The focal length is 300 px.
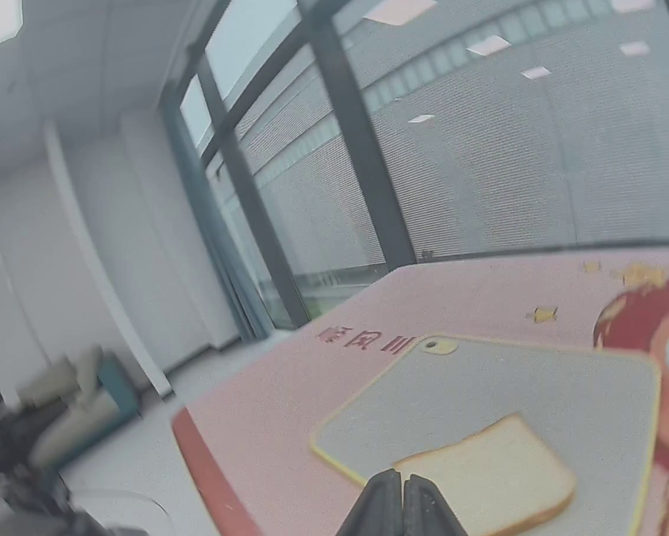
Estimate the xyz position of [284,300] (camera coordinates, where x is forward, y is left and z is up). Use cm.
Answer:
(280.2, 45.9, -29.2)

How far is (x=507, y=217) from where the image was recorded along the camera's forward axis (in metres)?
1.21

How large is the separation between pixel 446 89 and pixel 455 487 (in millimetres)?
1461

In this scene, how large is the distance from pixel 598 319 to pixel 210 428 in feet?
1.57

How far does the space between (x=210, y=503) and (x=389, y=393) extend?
0.20 m

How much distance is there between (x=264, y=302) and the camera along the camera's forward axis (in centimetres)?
330.2

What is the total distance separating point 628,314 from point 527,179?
3.491 feet

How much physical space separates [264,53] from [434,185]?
1498 millimetres

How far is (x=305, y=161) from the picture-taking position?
2.03 metres

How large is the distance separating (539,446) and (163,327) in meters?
3.41

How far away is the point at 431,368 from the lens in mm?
289

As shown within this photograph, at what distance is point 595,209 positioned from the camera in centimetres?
89.8

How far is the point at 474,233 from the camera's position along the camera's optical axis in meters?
1.36

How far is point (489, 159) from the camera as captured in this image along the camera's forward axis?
117.8cm

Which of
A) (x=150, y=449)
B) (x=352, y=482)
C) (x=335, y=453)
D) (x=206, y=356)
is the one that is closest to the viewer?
(x=352, y=482)

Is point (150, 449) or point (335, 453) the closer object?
point (335, 453)

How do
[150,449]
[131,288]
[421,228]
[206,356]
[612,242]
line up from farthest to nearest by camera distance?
1. [206,356]
2. [131,288]
3. [150,449]
4. [421,228]
5. [612,242]

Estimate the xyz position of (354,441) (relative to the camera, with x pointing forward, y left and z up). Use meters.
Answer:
(0.232, -0.012, -0.145)

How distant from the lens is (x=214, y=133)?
2.58m

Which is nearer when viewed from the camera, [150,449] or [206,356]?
[150,449]

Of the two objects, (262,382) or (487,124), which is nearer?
(262,382)

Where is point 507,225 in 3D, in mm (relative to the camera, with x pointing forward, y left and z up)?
(1214, -749, 212)

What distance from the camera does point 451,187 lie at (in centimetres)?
136.7
